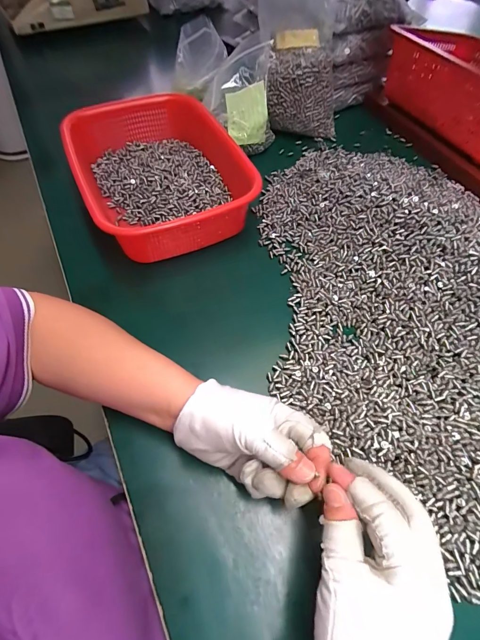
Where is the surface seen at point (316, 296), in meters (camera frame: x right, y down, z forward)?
(0.090, -0.028, 0.387)

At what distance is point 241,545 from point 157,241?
0.303m

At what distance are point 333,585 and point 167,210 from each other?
42.2 cm

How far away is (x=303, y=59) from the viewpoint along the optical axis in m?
0.491

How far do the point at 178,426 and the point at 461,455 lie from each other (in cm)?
24.4

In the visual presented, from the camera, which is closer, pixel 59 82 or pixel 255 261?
pixel 255 261

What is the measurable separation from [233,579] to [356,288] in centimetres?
30.9

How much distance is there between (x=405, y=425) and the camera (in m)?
0.299

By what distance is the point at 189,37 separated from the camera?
1.600 ft

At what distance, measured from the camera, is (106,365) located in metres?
0.285

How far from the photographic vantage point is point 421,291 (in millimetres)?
364

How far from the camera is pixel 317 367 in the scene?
332 millimetres

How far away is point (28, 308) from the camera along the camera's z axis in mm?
302

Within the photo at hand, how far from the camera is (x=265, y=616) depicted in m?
0.241

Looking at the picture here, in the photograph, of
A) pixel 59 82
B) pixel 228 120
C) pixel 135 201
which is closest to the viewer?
pixel 135 201

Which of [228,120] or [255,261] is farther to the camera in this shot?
[228,120]

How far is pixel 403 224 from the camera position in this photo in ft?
1.293

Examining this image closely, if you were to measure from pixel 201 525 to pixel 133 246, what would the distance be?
282 millimetres

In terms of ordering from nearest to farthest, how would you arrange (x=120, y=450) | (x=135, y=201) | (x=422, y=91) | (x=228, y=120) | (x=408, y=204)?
(x=120, y=450), (x=408, y=204), (x=135, y=201), (x=228, y=120), (x=422, y=91)

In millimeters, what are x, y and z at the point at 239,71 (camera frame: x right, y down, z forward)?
(-1, -362, 481)

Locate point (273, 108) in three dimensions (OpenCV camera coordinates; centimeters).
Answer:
(5.4, -34.2, 53.3)

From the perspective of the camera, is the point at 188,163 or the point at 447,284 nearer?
the point at 447,284

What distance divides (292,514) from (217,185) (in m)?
0.415
